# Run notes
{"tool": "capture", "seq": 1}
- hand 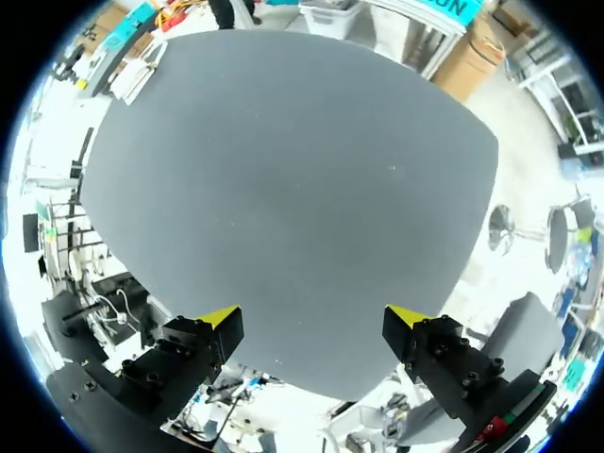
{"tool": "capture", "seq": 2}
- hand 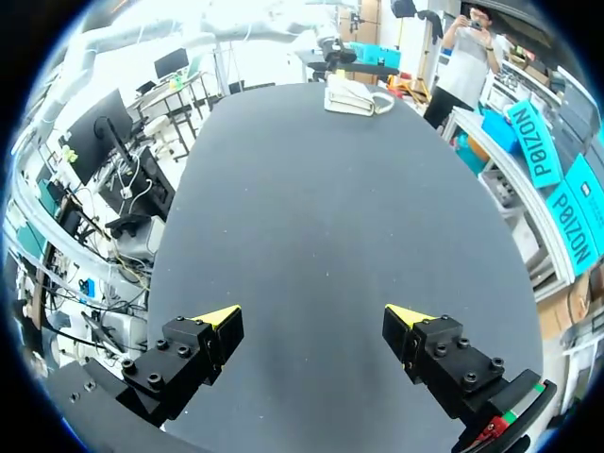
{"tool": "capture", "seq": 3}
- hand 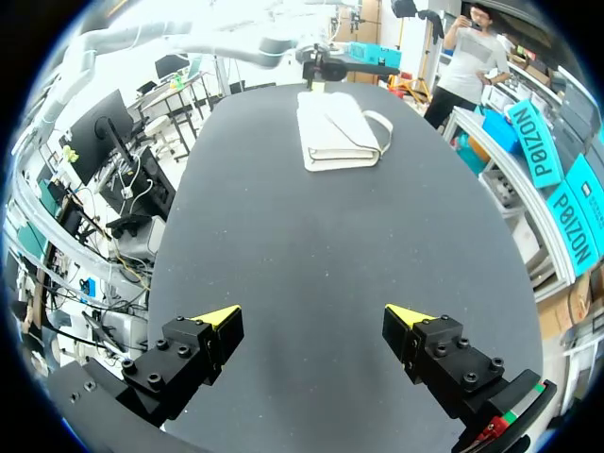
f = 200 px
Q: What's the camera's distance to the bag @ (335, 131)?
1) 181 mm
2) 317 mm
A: 2)
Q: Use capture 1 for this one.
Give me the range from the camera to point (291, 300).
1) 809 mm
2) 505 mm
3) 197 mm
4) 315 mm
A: 4)
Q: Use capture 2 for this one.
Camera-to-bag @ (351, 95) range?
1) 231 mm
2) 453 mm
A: 2)
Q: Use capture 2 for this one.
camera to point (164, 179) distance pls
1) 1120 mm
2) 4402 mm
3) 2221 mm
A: 1)
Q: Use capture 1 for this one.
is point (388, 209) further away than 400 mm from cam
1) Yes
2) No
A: 2)
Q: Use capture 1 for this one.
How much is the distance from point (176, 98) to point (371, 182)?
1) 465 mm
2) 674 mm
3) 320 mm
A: 1)
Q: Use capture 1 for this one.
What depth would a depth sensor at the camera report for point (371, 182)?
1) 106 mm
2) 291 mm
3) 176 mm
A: 2)
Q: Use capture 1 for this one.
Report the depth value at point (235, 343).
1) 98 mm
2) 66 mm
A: 1)
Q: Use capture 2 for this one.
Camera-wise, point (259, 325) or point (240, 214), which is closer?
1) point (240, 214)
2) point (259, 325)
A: 2)
